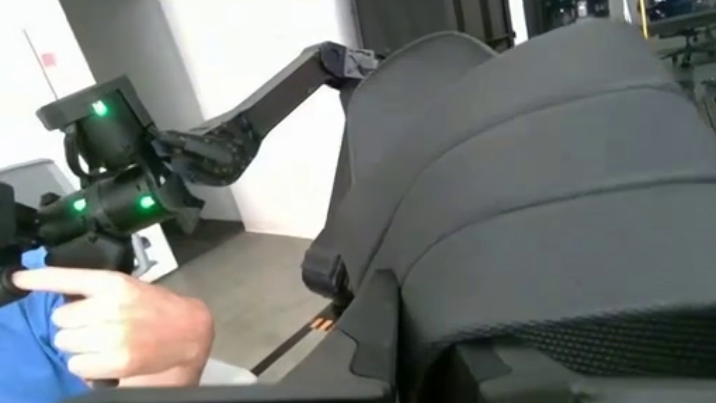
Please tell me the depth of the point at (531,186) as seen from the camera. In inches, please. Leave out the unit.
3.2
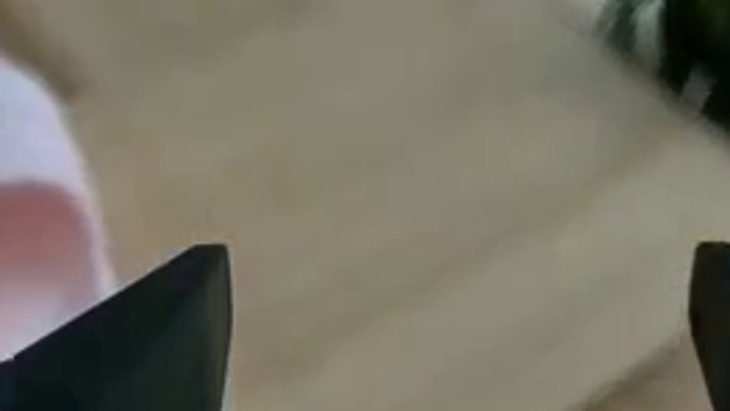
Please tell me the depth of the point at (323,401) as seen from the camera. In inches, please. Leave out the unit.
10.7
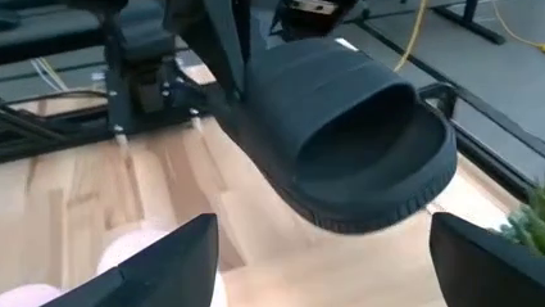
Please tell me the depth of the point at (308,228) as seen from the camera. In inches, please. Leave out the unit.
18.1
